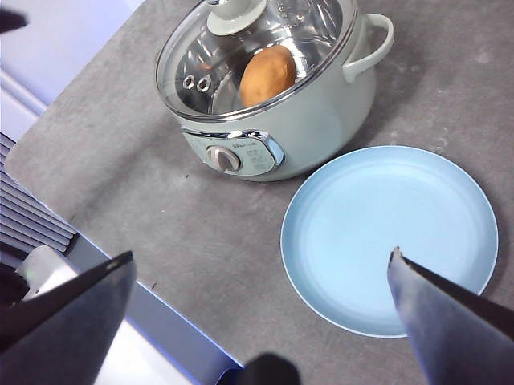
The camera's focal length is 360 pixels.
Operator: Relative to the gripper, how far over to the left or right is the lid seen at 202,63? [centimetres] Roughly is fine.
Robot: left: 8cm
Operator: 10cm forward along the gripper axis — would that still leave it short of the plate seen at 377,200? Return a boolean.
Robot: true
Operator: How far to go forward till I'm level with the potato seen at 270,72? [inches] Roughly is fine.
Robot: ~13in
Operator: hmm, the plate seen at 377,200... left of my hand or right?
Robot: right
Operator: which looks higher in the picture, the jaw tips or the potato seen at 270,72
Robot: the potato seen at 270,72
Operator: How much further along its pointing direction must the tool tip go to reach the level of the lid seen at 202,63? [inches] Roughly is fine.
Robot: ~15in
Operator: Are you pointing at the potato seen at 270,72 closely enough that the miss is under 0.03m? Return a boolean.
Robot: false
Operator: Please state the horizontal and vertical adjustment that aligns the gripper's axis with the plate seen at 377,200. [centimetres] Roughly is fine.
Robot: right: 12cm and down: 8cm
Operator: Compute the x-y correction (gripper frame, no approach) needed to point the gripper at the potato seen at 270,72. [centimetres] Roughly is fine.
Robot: right: 1cm and up: 5cm
